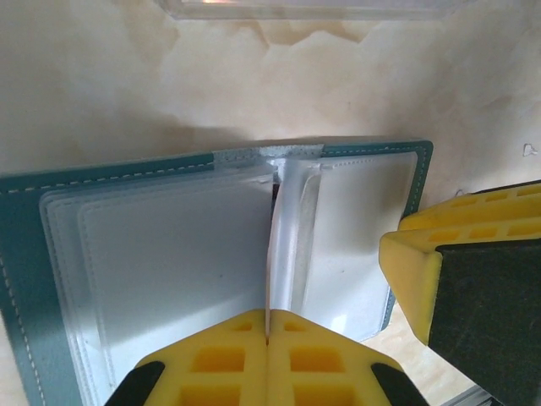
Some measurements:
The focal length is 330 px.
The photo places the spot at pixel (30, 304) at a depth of 0.09 m.
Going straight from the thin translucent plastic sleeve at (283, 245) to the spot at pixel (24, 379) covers 0.09 m.
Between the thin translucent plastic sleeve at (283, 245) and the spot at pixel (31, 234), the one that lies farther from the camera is the thin translucent plastic sleeve at (283, 245).
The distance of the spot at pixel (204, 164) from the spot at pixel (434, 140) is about 0.11 m.
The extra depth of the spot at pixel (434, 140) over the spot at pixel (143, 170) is 0.05 m.
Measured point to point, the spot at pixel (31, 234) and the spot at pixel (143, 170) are 0.03 m apart.
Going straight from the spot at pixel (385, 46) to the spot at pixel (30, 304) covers 0.14 m.
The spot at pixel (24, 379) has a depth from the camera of 0.10 m.
